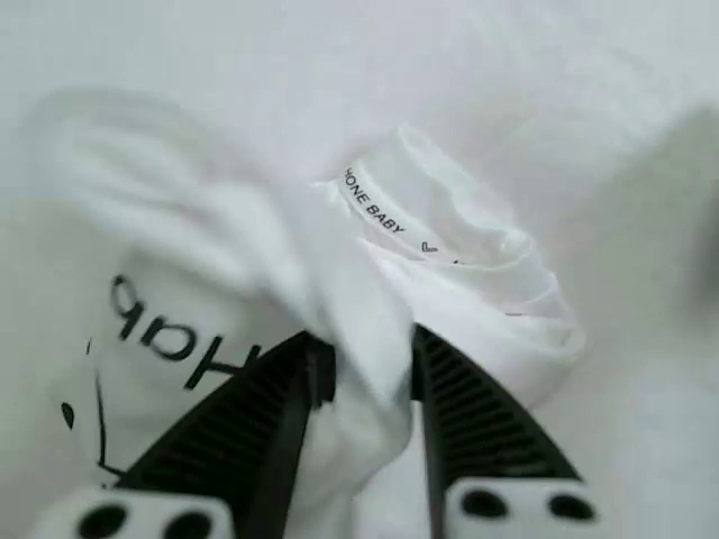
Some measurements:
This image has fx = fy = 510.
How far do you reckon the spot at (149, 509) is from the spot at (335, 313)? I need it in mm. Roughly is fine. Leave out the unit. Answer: 62
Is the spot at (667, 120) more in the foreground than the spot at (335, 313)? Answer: nope
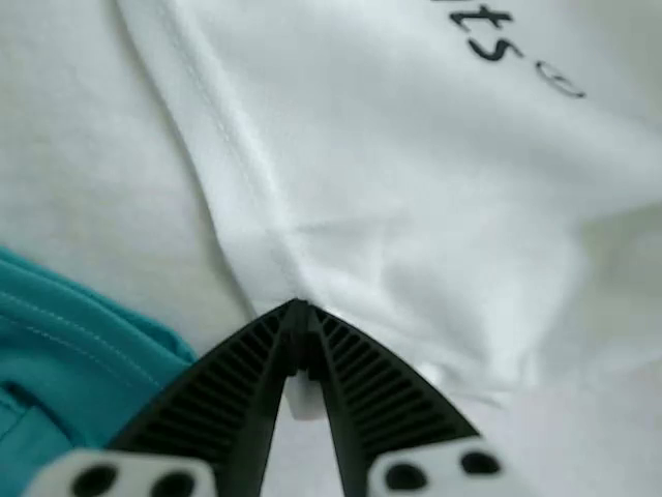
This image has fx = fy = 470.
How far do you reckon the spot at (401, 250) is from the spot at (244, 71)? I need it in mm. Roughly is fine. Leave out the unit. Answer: 60
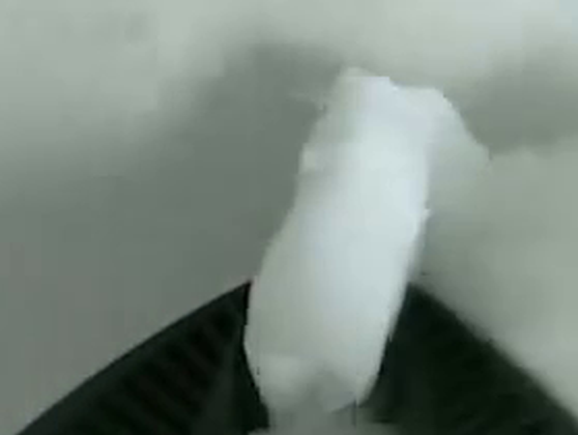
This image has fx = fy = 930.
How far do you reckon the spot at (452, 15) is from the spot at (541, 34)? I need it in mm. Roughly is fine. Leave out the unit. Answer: 12
